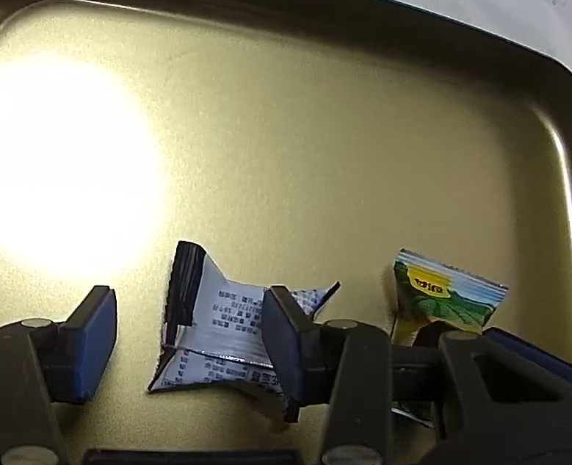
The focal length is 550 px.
> For this image, determine the depth of the surface at (x=471, y=137).
1. 0.26 meters 2. 0.46 meters 3. 0.15 meters
1. 0.26 meters
> How far back from the lens is the surface at (x=267, y=26)?
1. 0.08 meters 2. 0.13 meters 3. 0.23 meters
3. 0.23 meters
> Find the distance between the surface at (x=335, y=86) and the camera.
1. 0.42 meters 2. 0.24 meters 3. 0.13 meters
2. 0.24 meters
> Work out how far the surface at (x=554, y=303) is from the surface at (x=372, y=290).
1. 0.11 meters 2. 0.03 meters 3. 0.01 meters 4. 0.05 meters
1. 0.11 meters
